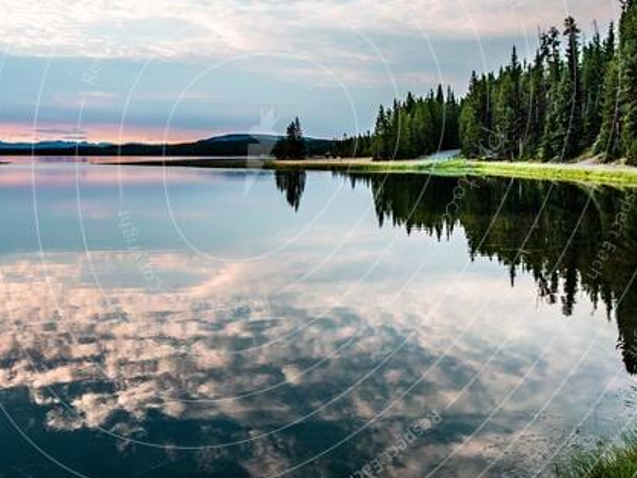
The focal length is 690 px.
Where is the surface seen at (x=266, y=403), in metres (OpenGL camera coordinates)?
(-0.88, -2.72, -11.58)

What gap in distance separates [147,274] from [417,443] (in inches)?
554

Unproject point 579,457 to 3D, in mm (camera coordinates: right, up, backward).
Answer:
(3323, -2786, -9378)

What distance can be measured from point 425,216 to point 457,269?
19.0m

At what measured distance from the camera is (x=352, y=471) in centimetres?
926

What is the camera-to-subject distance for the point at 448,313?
18607mm

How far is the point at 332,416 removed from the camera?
36.6 feet

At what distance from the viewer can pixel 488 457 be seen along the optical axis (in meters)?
9.71

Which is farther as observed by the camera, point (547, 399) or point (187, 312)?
point (187, 312)

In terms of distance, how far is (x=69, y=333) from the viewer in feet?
49.5

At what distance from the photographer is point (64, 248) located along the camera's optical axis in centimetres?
2685

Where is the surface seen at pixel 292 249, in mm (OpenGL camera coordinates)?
(-1140, -431, -29087)

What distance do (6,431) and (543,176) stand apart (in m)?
76.7

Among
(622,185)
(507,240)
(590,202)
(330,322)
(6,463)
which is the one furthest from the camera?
(622,185)

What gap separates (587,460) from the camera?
9.20m

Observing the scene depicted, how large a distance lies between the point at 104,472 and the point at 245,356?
5381 millimetres

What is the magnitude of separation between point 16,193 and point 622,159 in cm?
6532

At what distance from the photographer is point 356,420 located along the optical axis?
11002mm

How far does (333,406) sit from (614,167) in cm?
7483

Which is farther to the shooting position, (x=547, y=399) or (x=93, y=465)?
(x=547, y=399)

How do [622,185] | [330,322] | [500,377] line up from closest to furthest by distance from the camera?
[500,377], [330,322], [622,185]

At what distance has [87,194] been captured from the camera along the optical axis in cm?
5364
